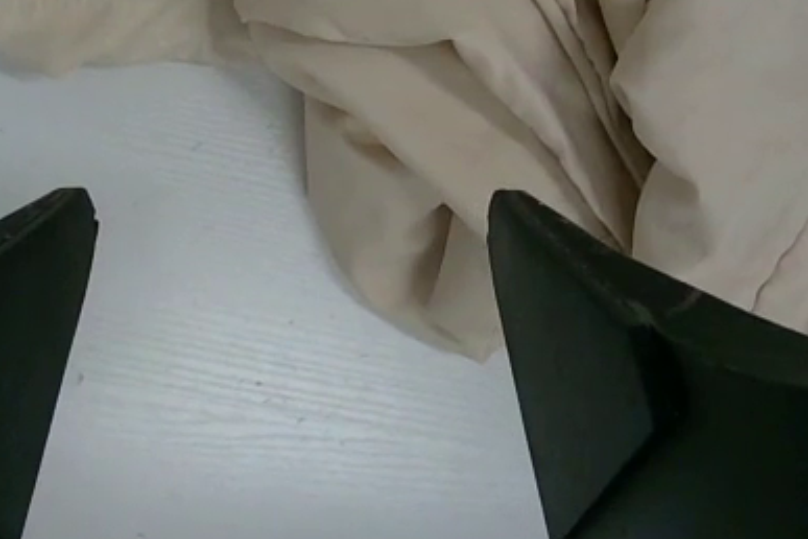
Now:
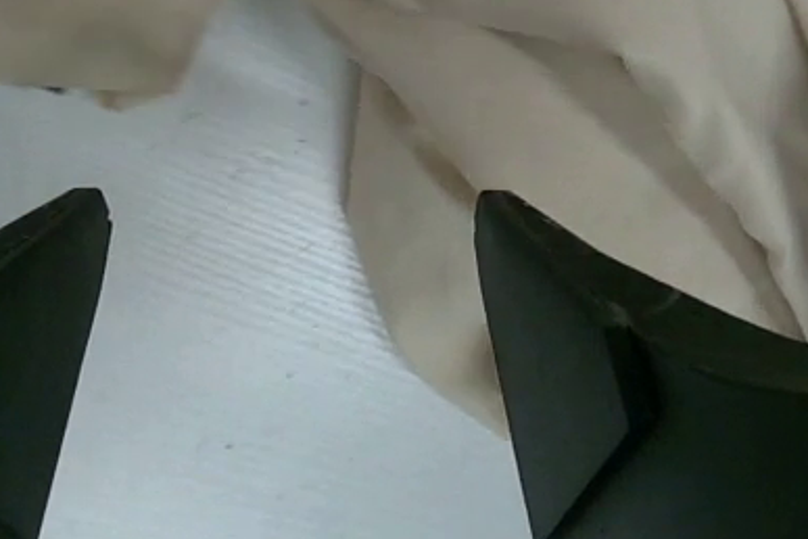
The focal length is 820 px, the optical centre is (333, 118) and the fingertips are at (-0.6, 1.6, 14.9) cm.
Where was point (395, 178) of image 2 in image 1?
[335, 157]
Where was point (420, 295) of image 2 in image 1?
[365, 242]
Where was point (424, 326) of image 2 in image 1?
[371, 265]
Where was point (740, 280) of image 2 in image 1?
[549, 181]
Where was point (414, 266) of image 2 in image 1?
[357, 217]
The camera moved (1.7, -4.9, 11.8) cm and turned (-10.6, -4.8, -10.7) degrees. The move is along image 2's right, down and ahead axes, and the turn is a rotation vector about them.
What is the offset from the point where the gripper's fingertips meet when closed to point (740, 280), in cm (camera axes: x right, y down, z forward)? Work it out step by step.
Match in image 1: (549, 181)
Lens distortion: small
Corrected for the turn = (549, 181) rotated by (10.6, 4.8, 10.7) degrees = (622, 76)
Disparity in y = 76 - 280 = -204 px
Pixels from centre = 76 - 118 = -42 px
Depth = (focal length · move down - pixels from centre · move ahead) / disparity = (820 · (-4.9) - (-42) · 11.8) / (-204) = (-4018 - (-495.6)) / (-204) = -3522.4 / (-204) = 17.3 cm
Right of the camera = (x - centre x) · depth / focal length = (740 - 333) · 17.3 / 820 = 8.6 cm
Down from the camera = (y - centre y) · depth / focal length = (280 - 118) · 17.3 / 820 = 3.4 cm
Offset = (right, down, depth) - fingertips = (8.6, 3.4, 17.3) - (-0.6, 1.6, 14.9) = (9.2, 1.8, 2.4) cm
Between the fingers? no
